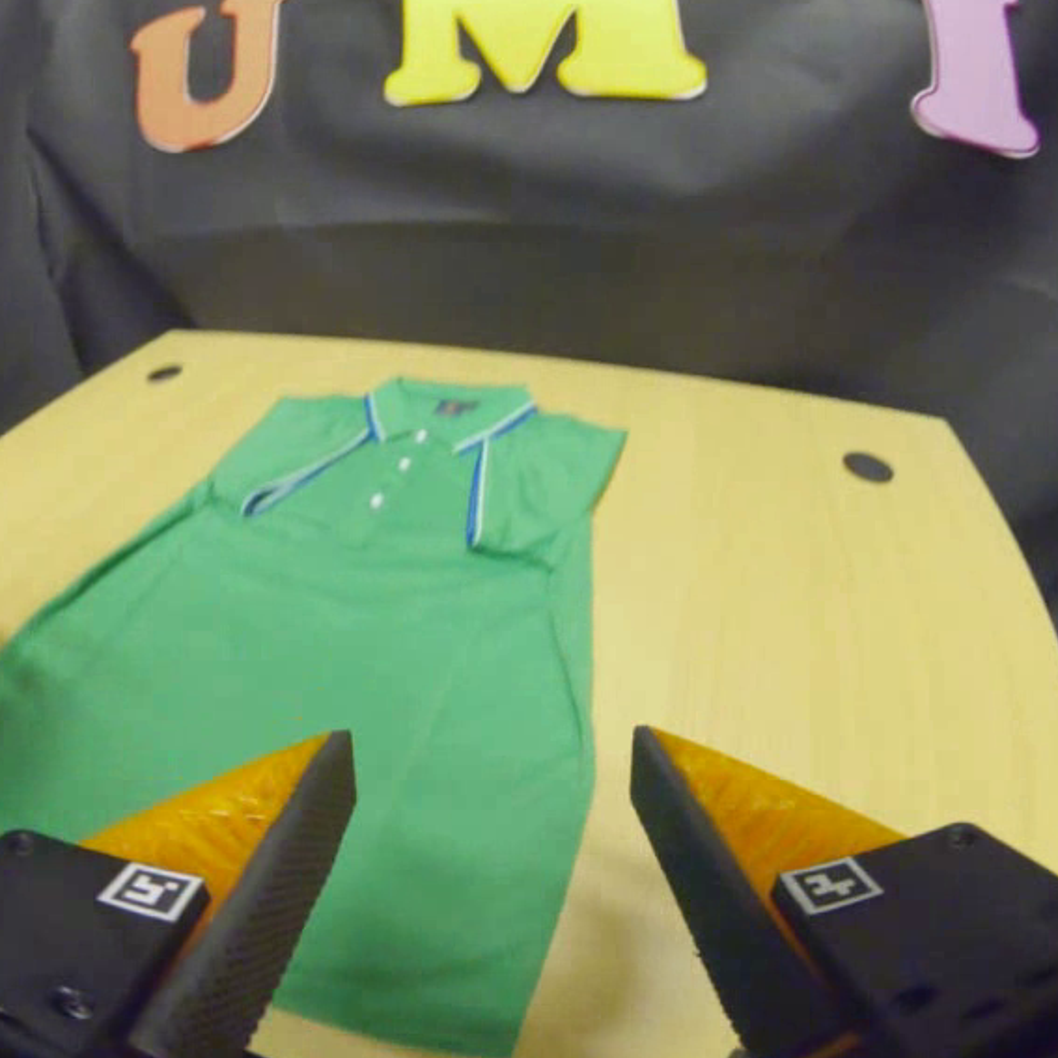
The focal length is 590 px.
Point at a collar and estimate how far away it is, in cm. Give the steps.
Location: (469, 413)
Opposite edges: (365, 410), (524, 421)
Apparent span = √((524 - 365)² + (421 - 410)²) = 159 px
Actual span ≈ 16.2 cm
Distance = focal length · actual span / apparent span = 590 · 16.2 / 159 = 60.1 cm
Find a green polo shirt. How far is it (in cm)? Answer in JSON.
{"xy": [353, 590], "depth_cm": 38.7}
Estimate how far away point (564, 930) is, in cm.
19.1
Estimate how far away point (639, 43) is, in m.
0.42
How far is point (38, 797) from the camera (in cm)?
22.4
